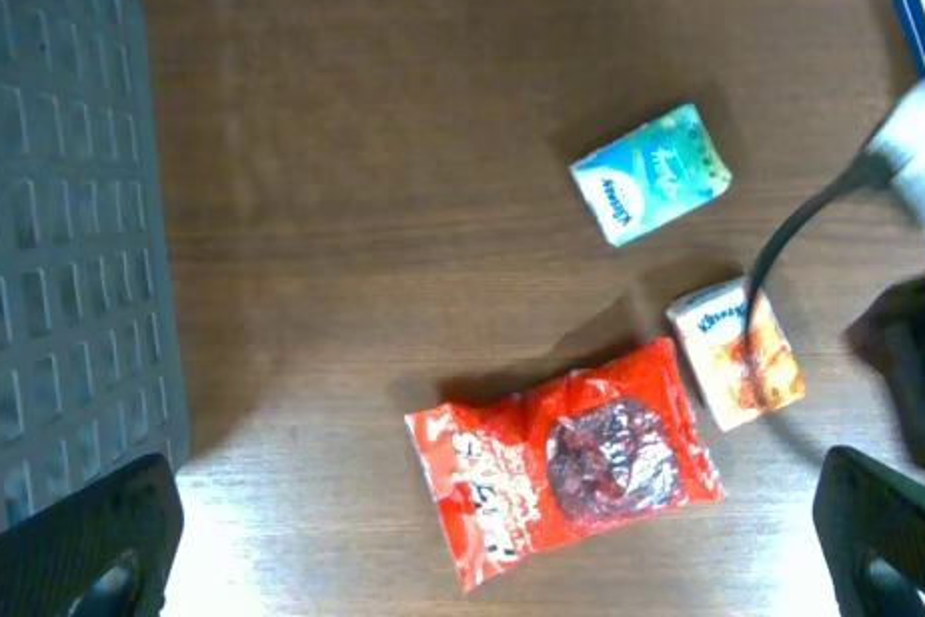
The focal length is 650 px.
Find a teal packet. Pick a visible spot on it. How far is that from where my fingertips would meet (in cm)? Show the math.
Where the fingertips would meet: pixel (496, 487), depth ≈ 9.5 cm
Teal packet: pixel (653, 175), depth ≈ 35.8 cm
Forward = object depth − fingertip depth = 35.8 − 9.5 = 26.3 cm
Right of the fingertips ≈ 8.4 cm
Down from the fingertips ≈ -7.9 cm
Distance = √(forward² + right² + down²) = √(26.3² + 8.4² + (-7.9)²) = 28.7 cm
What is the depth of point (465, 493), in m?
0.37
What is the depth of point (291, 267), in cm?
39.9
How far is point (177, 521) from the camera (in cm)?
9.7
